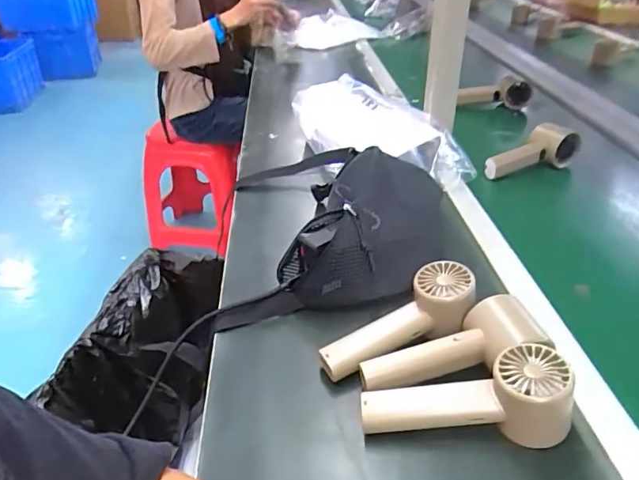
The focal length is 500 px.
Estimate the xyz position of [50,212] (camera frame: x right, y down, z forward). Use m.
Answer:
(-1.210, -0.124, 2.244)

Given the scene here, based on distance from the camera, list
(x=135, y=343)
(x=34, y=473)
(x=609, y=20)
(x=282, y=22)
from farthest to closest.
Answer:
(x=609, y=20)
(x=282, y=22)
(x=135, y=343)
(x=34, y=473)

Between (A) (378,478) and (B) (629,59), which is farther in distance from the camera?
(B) (629,59)

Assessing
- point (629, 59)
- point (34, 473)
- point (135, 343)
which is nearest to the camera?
point (34, 473)

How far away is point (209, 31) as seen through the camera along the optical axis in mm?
1297

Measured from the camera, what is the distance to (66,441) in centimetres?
25.7

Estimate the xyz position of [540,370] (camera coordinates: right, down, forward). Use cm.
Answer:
(16.4, 9.7, 37.6)

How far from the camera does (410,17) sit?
1634 mm

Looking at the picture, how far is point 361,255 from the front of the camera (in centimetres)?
52.1

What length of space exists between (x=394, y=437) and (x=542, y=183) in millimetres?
532

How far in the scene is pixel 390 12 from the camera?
1.991 metres

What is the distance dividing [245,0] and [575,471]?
1357mm

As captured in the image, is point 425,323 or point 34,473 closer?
point 34,473

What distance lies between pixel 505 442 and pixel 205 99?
1.324m

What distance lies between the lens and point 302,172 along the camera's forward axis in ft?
2.538

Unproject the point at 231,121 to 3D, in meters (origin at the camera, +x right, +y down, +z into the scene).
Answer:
(-0.259, -0.348, 1.469)

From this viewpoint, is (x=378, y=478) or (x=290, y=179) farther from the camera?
(x=290, y=179)

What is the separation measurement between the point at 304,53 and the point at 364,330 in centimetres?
120.0

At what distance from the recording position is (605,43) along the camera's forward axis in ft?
4.110

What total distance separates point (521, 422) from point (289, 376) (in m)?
0.201

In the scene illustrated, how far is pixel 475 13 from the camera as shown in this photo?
6.557 feet

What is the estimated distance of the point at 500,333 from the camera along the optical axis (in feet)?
1.414

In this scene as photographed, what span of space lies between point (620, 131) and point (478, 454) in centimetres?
76.6
